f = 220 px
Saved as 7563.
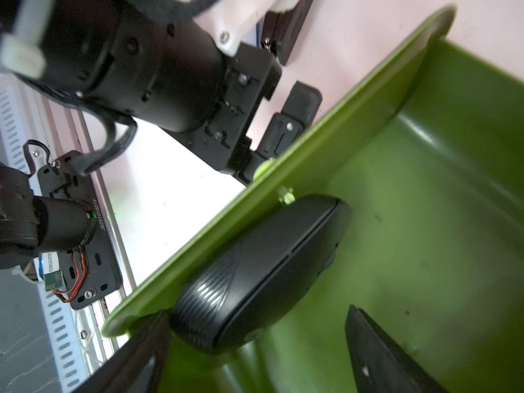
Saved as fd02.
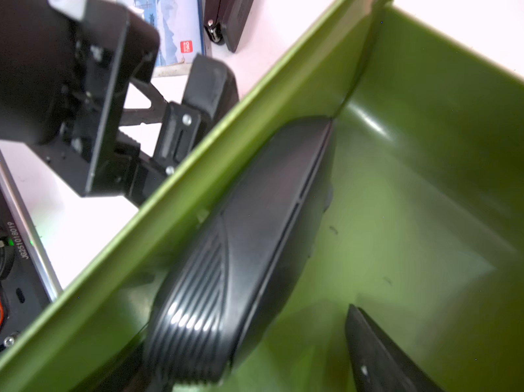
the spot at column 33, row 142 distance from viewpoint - 89 millimeters
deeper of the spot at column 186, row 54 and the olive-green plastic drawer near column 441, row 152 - the spot at column 186, row 54
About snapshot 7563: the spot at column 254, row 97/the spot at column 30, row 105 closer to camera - the spot at column 254, row 97
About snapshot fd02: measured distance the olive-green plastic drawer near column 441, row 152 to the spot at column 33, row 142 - 186 millimeters
